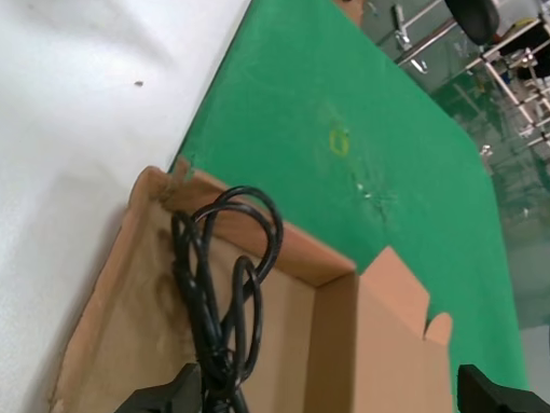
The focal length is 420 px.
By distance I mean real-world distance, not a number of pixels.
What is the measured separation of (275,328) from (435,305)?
27.4 cm

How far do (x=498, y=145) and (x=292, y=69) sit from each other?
152.37 inches

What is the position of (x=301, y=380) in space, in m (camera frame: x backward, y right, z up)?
(-0.362, 0.023, -0.150)

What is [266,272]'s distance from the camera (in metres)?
0.319

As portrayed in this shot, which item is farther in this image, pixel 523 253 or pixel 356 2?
pixel 523 253

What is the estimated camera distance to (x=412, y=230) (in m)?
0.577

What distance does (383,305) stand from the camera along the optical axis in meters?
0.415

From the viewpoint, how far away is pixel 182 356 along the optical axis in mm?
305

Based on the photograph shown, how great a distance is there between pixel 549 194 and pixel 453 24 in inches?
108.25

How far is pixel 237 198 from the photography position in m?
0.325

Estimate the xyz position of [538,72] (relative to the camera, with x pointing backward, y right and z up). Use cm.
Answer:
(-413.5, 269.2, 136.7)

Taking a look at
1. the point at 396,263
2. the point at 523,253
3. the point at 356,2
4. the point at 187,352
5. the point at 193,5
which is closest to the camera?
the point at 187,352

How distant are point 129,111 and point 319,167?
222 millimetres

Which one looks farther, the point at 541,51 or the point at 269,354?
the point at 541,51

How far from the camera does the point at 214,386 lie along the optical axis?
27.0 centimetres

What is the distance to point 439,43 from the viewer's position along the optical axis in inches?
152.30

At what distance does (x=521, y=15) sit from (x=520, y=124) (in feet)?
3.628

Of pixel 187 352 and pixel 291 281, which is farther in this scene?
pixel 291 281

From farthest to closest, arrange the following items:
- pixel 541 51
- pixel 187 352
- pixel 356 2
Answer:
1. pixel 541 51
2. pixel 356 2
3. pixel 187 352

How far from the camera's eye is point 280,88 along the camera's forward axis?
509 mm

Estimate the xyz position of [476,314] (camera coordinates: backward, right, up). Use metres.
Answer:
(-0.601, 0.295, -0.158)

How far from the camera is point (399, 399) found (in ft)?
1.304

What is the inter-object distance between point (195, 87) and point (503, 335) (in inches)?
22.30
